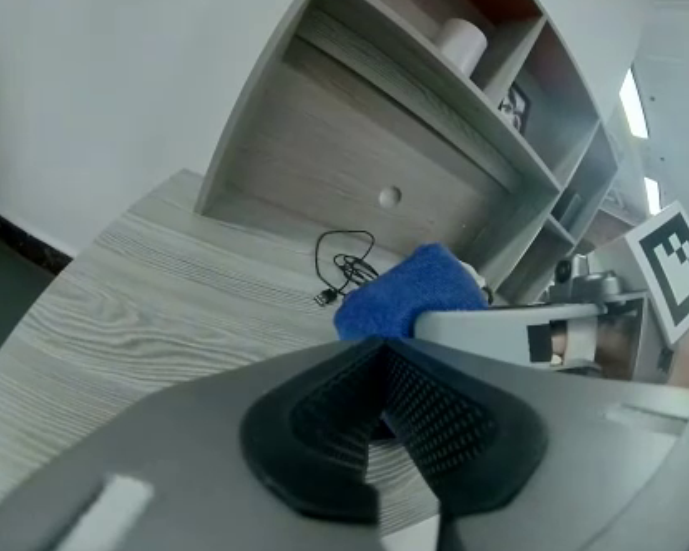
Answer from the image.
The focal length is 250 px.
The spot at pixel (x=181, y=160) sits 389 mm from the camera.
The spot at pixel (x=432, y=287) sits 156 mm from the camera.
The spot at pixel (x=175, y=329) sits 186 mm from the camera.
